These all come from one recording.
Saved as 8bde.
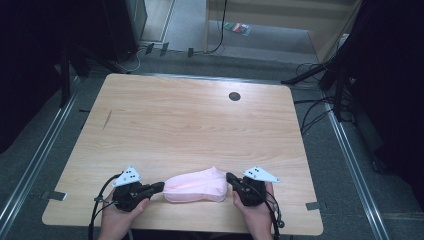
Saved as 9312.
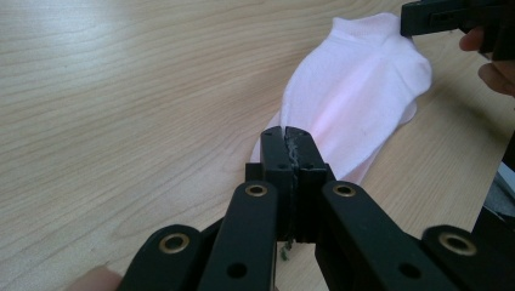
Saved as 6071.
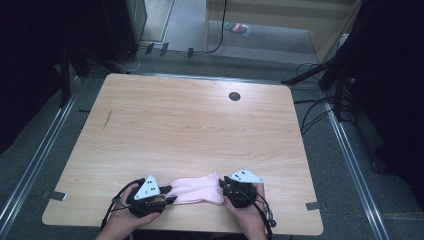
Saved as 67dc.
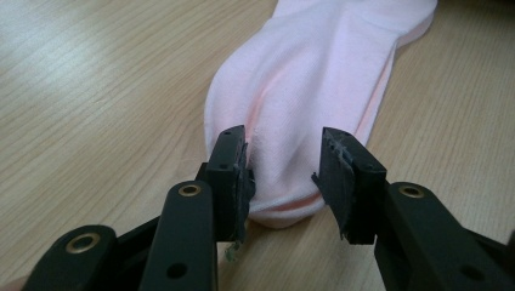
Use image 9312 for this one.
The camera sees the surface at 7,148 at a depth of 0.114 m.
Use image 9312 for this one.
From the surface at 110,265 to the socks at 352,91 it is 0.168 m.
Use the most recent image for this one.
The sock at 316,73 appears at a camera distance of 0.118 m.
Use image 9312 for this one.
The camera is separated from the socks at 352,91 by 0.180 m.
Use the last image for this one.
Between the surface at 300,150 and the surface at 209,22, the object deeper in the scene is the surface at 209,22.
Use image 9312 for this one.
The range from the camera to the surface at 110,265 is 0.104 m.
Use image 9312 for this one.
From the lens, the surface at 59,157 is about 0.119 m away.
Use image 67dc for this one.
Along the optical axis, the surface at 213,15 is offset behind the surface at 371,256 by 0.068 m.
